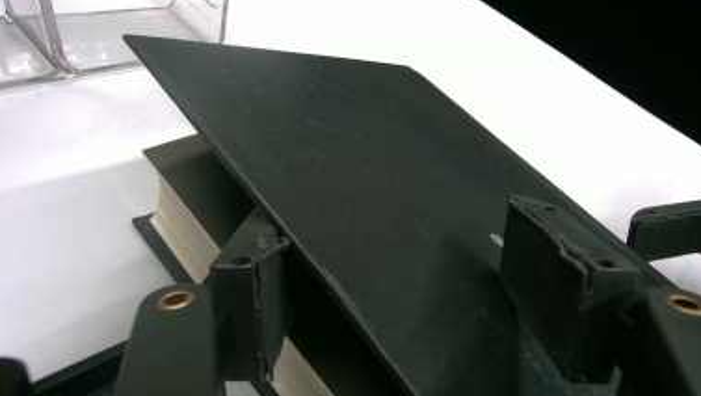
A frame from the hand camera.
Pixel <456, 354> — depth? I need it in centimeters. Tell me briefly.
8.3 cm from the camera.
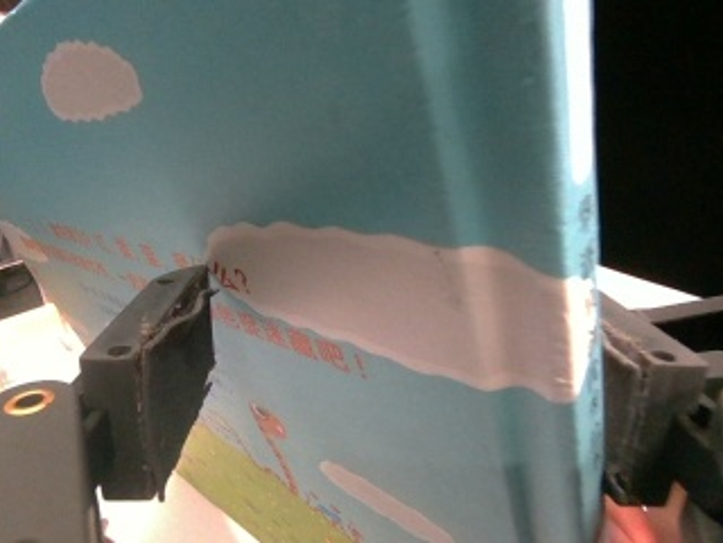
Pixel <419, 179> — depth? I need it in centimeters. Tell me briefly.
7.2 cm from the camera.
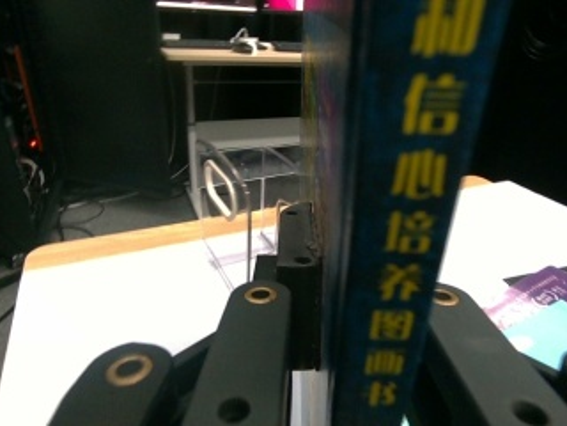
The white table at pixel <108, 300> — depth? I need it in centimeters. Tell me briefly.
43.2 cm from the camera.
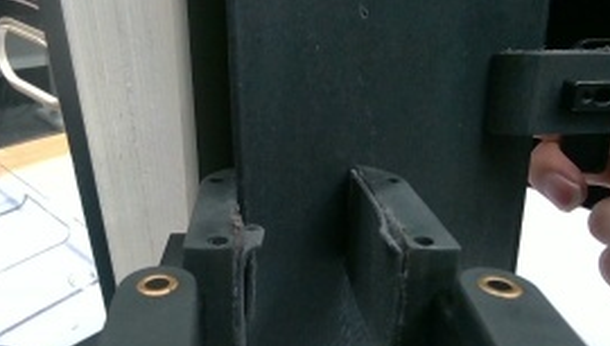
The black cover at pixel <382, 80> — depth? I need it in centimeters. Tell me briefly.
11.9 cm from the camera.
